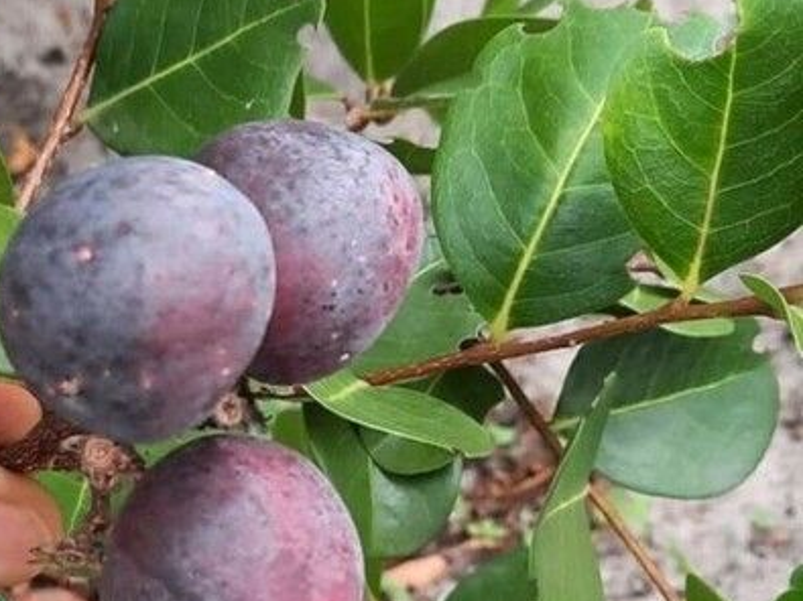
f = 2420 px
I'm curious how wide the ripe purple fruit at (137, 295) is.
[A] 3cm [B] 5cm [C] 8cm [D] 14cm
A
